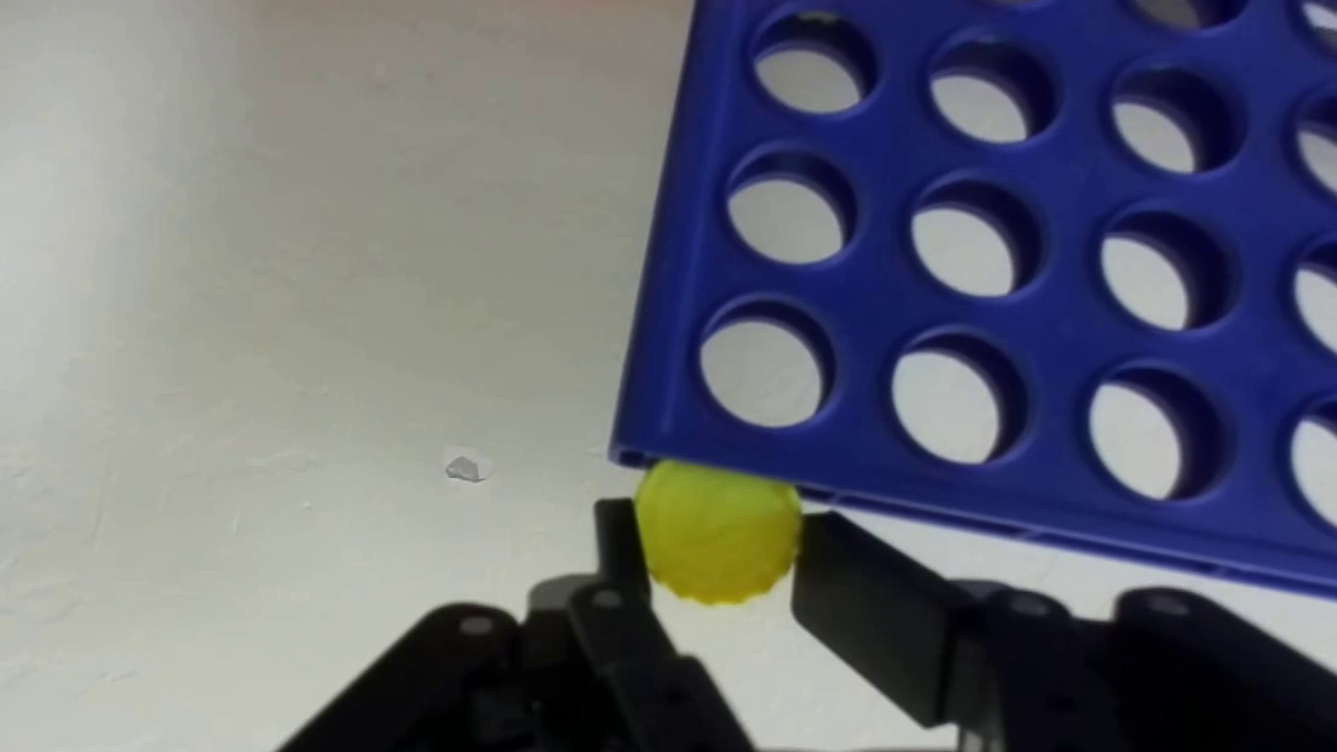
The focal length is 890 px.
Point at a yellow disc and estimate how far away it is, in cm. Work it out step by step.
Pixel: (715, 553)
Edge pixels: (638, 523), (798, 552)
Apparent size = sqrt((798 - 638)**2 + (552 - 523)**2) = 163 px
Physical size ~ 3.0 cm
Distance = focal length * physical size / apparent size = 890 * 3.0 / 163 = 16.4 cm
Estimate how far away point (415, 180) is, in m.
0.36
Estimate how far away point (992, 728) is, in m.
0.09
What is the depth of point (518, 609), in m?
0.33
